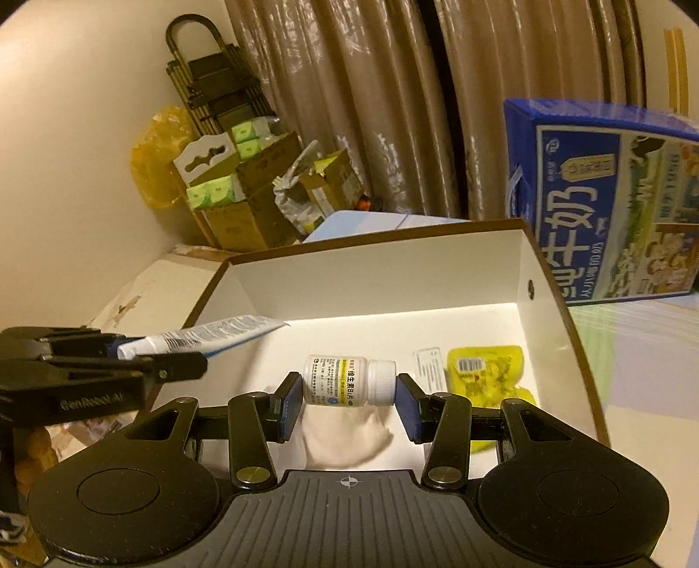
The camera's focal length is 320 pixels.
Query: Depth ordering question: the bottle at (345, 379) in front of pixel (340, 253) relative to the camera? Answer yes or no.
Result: yes
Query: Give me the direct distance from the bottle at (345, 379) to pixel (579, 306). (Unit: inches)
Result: approx. 13.4 in
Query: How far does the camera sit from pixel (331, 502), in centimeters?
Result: approx. 5.0 cm
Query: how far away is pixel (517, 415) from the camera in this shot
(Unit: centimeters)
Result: approx. 7.7 cm
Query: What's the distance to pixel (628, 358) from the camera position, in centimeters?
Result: approx. 25.6 cm
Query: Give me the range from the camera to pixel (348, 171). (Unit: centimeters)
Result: approx. 107.0 cm
